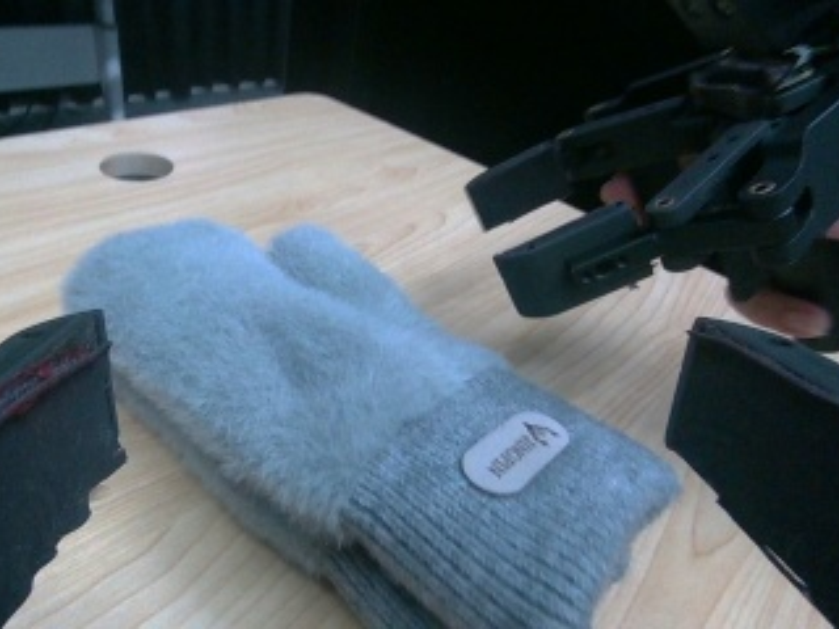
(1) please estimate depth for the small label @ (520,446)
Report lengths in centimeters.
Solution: Approximately 15.0 cm
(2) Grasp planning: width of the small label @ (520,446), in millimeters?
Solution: Approximately 15 mm
